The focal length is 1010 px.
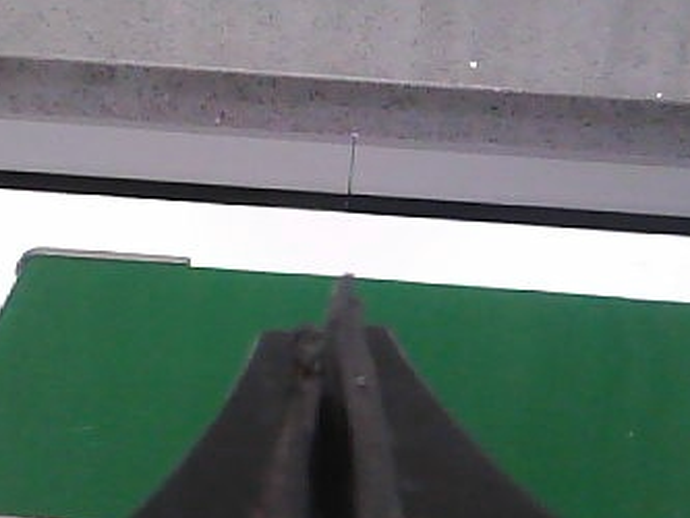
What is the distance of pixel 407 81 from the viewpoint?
59.2cm

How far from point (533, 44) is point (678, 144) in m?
0.113

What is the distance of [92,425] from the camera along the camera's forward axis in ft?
1.273

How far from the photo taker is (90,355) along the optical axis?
1.379 feet

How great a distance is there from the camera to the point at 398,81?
23.30 inches

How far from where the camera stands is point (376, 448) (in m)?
0.086

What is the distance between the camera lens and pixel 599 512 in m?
0.373

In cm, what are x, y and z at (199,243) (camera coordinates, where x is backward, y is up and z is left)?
(-60.6, 0.9, 8.7)

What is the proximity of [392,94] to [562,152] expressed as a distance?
112 millimetres

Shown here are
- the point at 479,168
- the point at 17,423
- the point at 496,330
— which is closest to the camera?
the point at 17,423

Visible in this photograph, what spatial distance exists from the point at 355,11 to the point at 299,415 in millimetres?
616

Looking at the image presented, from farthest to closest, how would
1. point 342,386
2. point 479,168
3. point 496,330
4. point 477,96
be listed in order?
point 479,168 → point 477,96 → point 496,330 → point 342,386

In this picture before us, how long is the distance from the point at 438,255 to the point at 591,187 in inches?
4.36

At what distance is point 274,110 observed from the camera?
60.5 centimetres

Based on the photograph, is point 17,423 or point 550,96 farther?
point 550,96

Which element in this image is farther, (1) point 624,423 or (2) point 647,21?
(2) point 647,21

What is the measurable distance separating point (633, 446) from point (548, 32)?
35.6 centimetres

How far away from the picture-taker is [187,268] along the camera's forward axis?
0.472 meters

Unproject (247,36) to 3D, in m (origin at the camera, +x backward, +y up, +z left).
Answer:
(-0.633, 0.141, 0.062)

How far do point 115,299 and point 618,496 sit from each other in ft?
0.730

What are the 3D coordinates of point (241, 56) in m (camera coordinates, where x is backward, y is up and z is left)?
(-0.604, 0.122, 0.063)

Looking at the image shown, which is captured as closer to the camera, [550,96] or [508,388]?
[508,388]

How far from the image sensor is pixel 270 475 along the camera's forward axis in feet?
0.268
